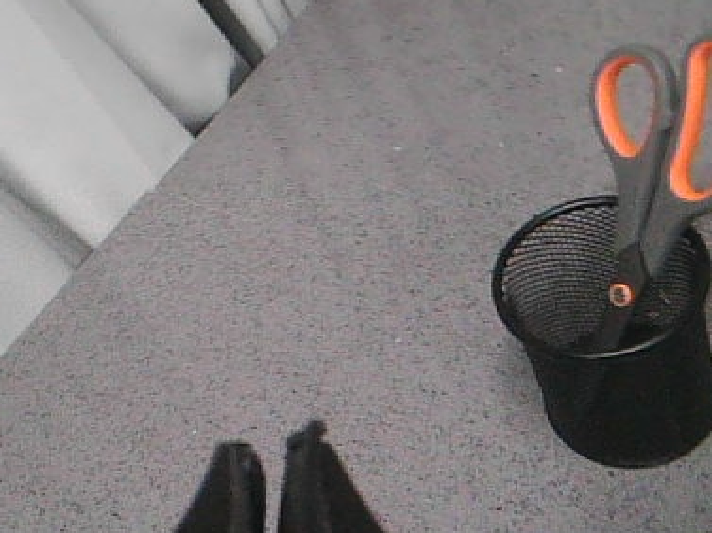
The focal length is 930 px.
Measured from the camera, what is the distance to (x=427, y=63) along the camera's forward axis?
716 millimetres

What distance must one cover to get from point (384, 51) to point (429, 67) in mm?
50

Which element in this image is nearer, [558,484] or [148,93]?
[558,484]

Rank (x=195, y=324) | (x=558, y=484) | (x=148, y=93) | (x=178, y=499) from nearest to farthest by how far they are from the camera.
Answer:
(x=558, y=484) → (x=178, y=499) → (x=195, y=324) → (x=148, y=93)

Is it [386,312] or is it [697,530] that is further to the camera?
[386,312]

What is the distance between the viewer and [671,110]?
37.6 cm

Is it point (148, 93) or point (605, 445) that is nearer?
point (605, 445)

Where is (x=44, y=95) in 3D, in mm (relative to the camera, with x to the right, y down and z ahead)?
(-215, -118, 625)

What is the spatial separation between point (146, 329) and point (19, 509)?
139 mm

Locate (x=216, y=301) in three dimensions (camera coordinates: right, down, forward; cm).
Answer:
(-9.4, 2.4, 62.3)

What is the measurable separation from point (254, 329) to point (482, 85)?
0.806 ft

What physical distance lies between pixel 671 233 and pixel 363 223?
0.261 meters

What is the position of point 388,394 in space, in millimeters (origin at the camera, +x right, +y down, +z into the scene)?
(18, 72, 529)

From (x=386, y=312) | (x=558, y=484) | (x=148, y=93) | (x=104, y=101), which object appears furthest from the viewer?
(x=148, y=93)

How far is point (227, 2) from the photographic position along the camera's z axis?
0.785 metres

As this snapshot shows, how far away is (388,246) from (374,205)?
0.042 m

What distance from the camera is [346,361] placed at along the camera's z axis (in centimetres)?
55.3

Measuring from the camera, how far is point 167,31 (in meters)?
0.754

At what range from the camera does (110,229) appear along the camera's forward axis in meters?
0.711

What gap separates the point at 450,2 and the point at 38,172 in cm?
35.3

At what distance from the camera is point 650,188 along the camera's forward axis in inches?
15.38

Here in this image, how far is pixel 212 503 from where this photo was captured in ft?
0.307

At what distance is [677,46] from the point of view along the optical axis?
64.2 centimetres
